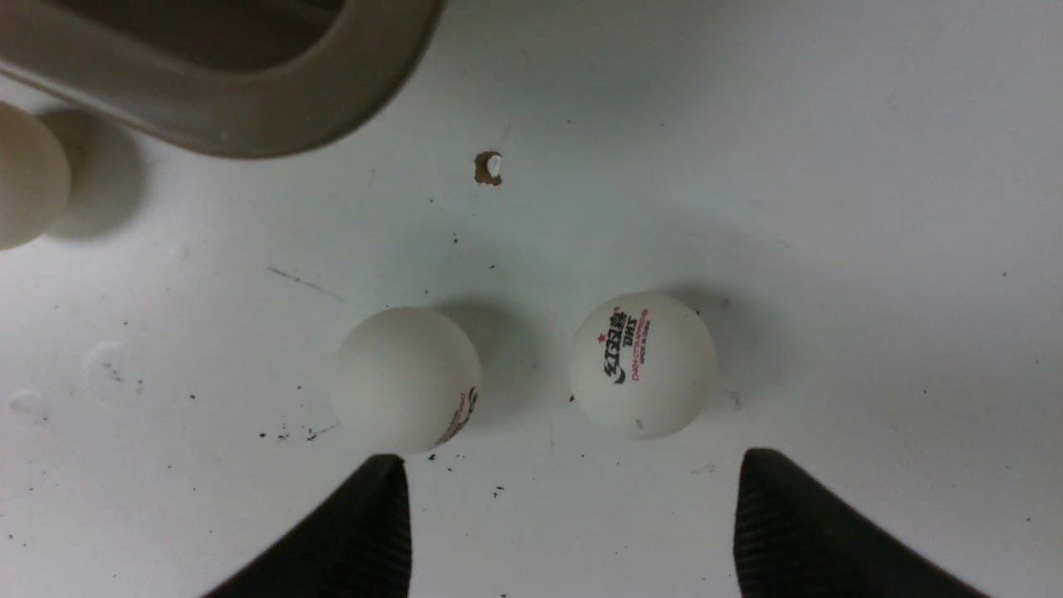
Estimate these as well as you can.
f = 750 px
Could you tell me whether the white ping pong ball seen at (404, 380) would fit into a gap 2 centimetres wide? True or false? False.
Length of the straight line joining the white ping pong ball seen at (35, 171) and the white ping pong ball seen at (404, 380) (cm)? 10.8 centimetres.
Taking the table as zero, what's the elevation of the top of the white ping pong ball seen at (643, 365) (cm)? 4.0 centimetres.
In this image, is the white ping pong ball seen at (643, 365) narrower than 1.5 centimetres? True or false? False.
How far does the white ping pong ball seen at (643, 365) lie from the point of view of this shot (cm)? 18.6 centimetres.
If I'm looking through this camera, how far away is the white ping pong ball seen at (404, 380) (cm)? 18.9 centimetres.
